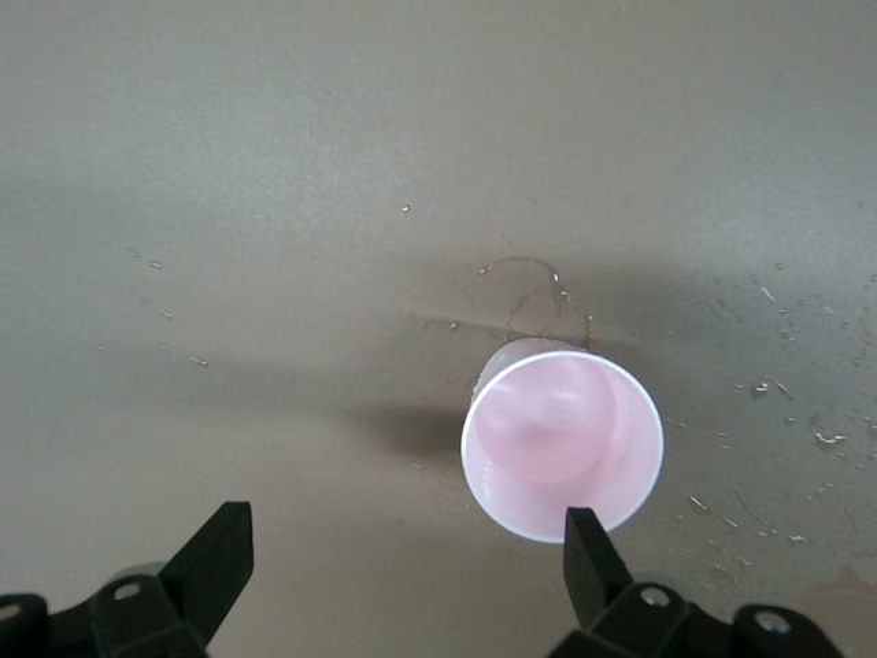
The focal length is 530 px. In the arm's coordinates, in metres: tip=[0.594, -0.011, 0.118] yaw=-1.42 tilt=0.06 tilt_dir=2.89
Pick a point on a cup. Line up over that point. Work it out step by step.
Cup: at (562, 444)
Where the gripper would land: (429, 416)
Error right in the image: about 0.070 m
Error up in the image: about -0.013 m
Image right, in the arm's axes = (cos(yaw), sin(yaw)) = (cos(-1.42), sin(-1.42)) = (0.150, -0.989)
Image up, in the arm's axes = (-sin(yaw), cos(yaw)) = (0.989, 0.150)
Move = error right * image right + error up * image up = 0.070 * (0.150, -0.989) + (-0.013) * (0.989, 0.150) = (-0.002, -0.071) m
New position = tip + move = (0.594, -0.011) + (-0.002, -0.071) = (0.592, -0.082) m
Length of the move = sqrt((-0.002)^2 + (-0.071)^2) = 0.071 m
Lined up already (within 0.02 m)? 0.071 >= 0.02, so no
